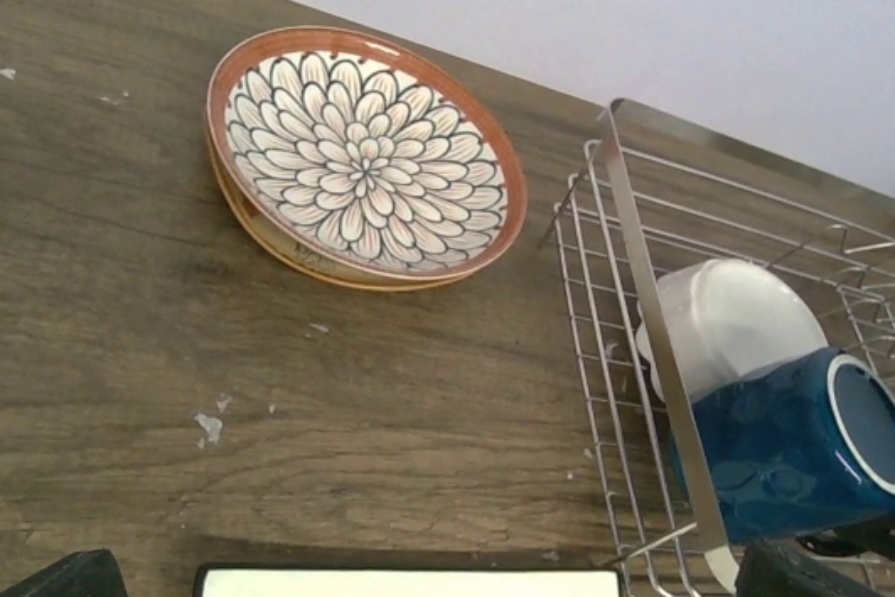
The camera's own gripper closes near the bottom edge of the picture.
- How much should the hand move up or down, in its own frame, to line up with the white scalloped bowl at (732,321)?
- 9.3 centimetres down.
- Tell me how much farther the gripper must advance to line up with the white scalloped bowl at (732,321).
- 32.1 centimetres.
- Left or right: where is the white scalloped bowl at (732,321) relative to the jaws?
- Right.
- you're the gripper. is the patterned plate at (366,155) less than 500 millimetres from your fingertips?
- Yep.
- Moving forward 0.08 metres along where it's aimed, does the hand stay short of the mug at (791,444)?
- Yep.
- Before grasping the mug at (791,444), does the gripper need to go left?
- Nope.
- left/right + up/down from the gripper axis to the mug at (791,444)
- 16.8 centimetres right; 9.7 centimetres down.
